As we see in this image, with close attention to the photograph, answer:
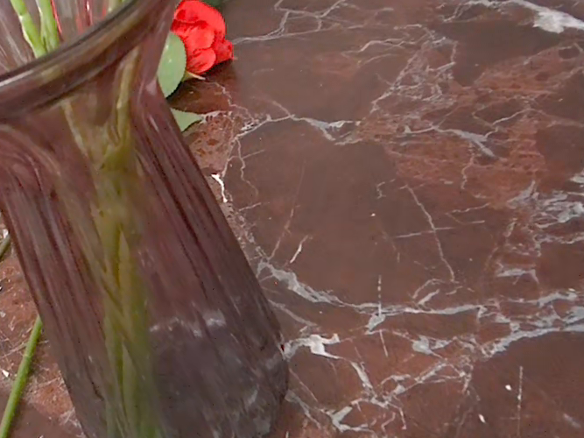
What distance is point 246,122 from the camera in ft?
1.433

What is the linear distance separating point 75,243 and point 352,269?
0.197 m

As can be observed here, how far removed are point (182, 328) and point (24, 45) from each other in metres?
0.110

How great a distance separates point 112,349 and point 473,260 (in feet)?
0.673

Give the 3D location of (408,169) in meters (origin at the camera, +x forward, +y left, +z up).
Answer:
(0.390, -0.062, 0.028)

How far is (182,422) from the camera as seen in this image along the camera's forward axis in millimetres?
237

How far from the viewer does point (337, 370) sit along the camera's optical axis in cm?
30.9

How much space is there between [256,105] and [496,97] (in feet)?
0.489

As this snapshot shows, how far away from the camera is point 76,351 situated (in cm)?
21.2

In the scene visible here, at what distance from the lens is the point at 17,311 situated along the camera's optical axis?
0.345 meters

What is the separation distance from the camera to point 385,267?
34.6cm

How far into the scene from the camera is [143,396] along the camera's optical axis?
224mm

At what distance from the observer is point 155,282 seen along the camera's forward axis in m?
0.199

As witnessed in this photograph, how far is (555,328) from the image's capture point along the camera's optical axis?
0.318 metres

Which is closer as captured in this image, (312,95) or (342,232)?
(342,232)

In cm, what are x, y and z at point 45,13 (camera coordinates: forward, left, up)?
(18.0, 8.1, 6.4)

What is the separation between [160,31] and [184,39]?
0.315 metres

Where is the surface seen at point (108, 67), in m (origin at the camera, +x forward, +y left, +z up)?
(0.130, 0.042, 0.033)

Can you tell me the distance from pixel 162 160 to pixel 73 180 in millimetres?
34
